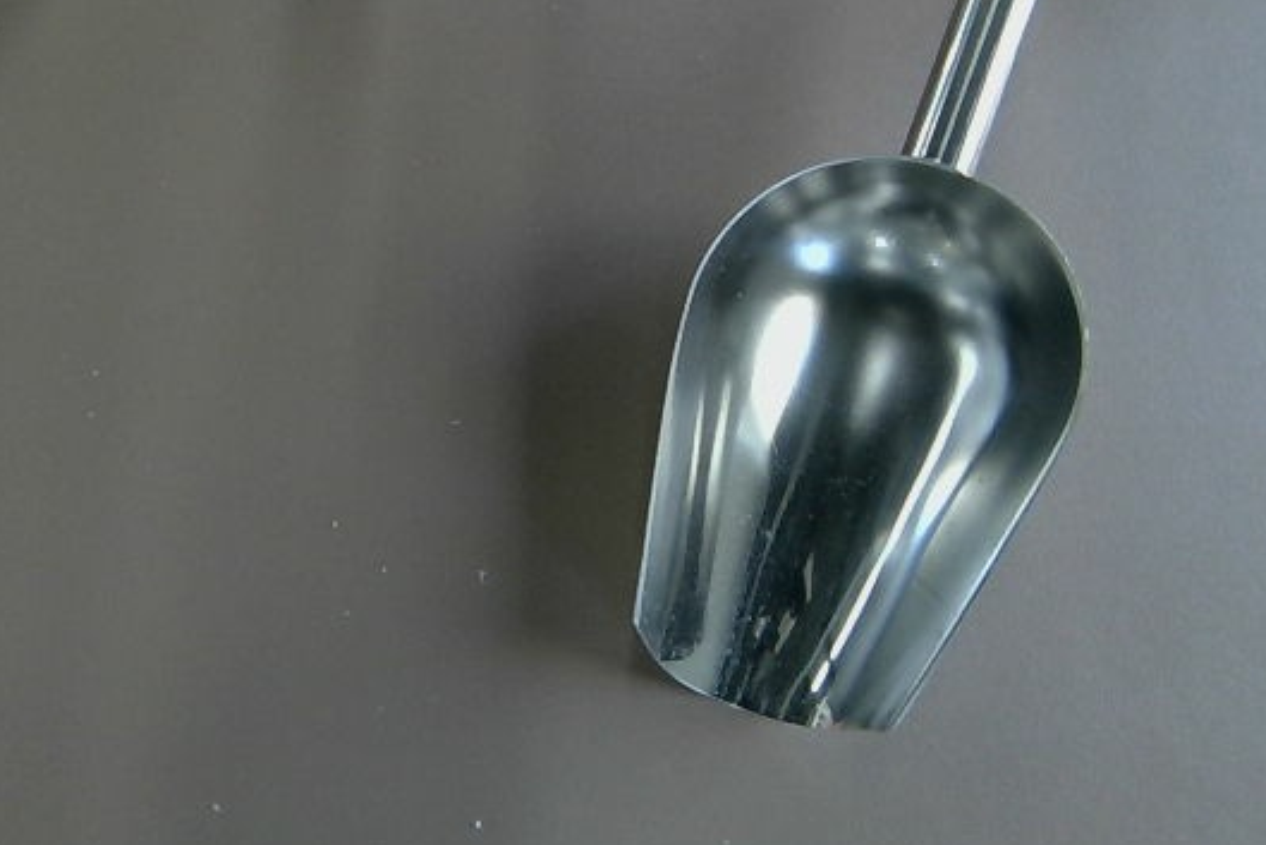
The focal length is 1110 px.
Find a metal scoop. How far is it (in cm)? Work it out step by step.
Pixel: (869, 403)
Opposite edges: (723, 231), (1078, 302)
Size in the image = sqrt((1078 - 723)**2 + (302 - 231)**2) = 362 px
True size ~ 8.6 cm
Distance from the camera = focal length * true size / size in the image = 1110 * 8.6 / 362 = 26.4 cm
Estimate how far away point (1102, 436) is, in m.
0.304
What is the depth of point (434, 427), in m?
0.313
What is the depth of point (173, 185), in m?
0.331
